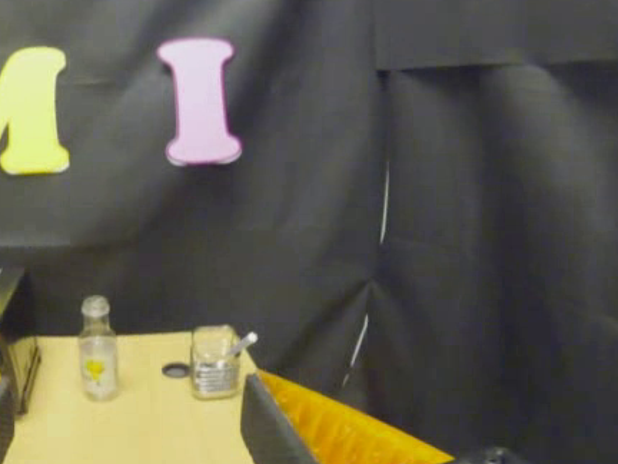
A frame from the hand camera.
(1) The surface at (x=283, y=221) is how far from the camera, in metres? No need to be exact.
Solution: 1.07 m.
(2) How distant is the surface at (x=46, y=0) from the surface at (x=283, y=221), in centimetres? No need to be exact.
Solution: 78 cm.
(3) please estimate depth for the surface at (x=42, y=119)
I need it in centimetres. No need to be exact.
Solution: 79 cm.
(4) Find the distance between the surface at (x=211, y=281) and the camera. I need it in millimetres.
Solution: 1026 mm.
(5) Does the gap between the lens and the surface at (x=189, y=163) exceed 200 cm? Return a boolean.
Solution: False
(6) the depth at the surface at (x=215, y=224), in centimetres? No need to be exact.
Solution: 100 cm.
